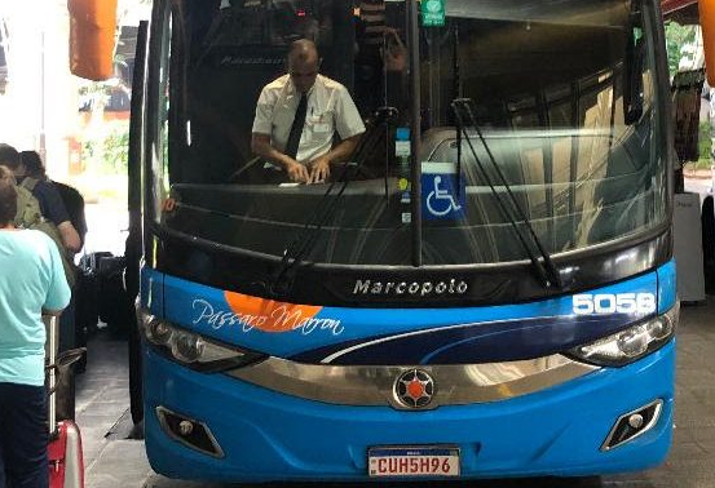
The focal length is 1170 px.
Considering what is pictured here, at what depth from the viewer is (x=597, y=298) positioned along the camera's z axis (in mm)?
5158

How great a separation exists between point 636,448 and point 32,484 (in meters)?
2.58

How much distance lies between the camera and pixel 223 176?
17.6ft

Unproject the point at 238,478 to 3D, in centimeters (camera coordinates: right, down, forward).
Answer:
(-52, 102, 528)

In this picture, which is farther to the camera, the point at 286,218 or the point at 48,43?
the point at 48,43

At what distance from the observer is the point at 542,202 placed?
5184mm

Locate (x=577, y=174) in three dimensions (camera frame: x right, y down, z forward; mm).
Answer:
(998, -313, 5264)

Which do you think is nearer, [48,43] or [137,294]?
[137,294]

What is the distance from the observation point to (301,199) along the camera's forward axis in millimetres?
5227

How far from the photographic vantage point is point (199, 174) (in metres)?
5.37

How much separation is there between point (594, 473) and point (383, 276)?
132 cm

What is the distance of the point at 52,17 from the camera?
23.6m

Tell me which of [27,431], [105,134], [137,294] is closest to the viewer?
[27,431]

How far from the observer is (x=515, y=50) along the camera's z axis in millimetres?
5271

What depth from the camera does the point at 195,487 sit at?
244 inches

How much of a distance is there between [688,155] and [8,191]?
9496 mm

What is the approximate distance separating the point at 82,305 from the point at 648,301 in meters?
5.87

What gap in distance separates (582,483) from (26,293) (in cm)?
299

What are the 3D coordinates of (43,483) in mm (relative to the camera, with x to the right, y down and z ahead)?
(-1246, 950, 4865)

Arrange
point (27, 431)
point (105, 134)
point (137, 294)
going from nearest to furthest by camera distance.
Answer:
point (27, 431)
point (137, 294)
point (105, 134)

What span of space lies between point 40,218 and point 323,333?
2472mm

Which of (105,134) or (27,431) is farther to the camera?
(105,134)

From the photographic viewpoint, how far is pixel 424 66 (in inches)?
205
